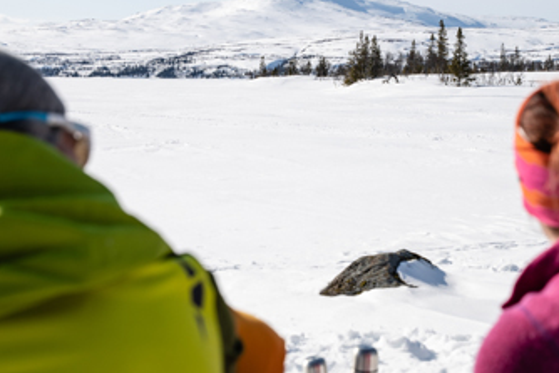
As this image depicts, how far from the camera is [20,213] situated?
942 mm

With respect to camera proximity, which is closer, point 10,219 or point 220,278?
point 10,219

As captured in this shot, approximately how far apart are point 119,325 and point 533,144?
0.85 m

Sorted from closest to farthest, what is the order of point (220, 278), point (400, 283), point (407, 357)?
1. point (407, 357)
2. point (400, 283)
3. point (220, 278)

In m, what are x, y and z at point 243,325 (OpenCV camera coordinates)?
(-0.07, 0.26, 1.32)

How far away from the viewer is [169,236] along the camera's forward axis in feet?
25.5

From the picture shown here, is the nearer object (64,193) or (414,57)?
(64,193)

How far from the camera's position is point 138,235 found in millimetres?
1019

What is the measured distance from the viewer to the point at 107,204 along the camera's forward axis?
40.6 inches

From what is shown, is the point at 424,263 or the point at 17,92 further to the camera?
the point at 424,263

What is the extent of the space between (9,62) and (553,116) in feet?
3.20

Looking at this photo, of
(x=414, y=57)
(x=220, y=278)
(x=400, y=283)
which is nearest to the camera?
(x=400, y=283)

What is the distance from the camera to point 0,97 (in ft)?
3.81

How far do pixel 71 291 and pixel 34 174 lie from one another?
0.63 feet

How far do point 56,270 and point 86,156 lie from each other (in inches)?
21.4

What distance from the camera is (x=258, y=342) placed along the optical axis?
1.31 m

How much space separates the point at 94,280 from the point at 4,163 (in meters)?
0.23

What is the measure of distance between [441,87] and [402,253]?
22.6 metres

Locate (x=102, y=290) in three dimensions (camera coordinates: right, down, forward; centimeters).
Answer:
(-24, 14, 97)

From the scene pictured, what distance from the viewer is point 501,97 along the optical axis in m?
22.3

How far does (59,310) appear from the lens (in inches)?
36.8

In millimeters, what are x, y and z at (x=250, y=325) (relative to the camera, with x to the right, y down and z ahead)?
(-55, 264, 1323)

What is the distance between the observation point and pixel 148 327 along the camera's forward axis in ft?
3.18
